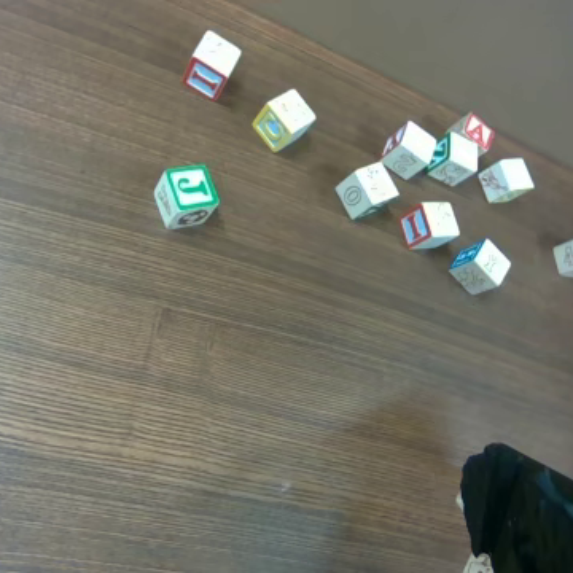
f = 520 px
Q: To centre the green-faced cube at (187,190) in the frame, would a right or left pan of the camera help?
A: left
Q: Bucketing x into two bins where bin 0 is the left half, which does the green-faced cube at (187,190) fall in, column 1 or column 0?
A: column 0
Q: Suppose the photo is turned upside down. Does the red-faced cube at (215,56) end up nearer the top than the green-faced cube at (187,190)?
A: no
